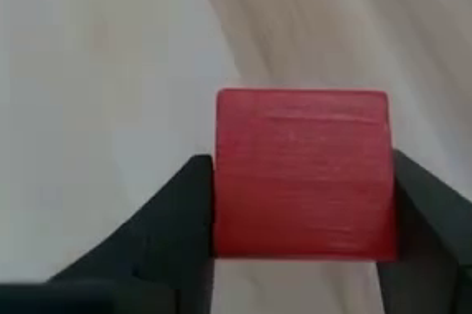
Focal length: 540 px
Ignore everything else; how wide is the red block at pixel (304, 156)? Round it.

About 3 cm.

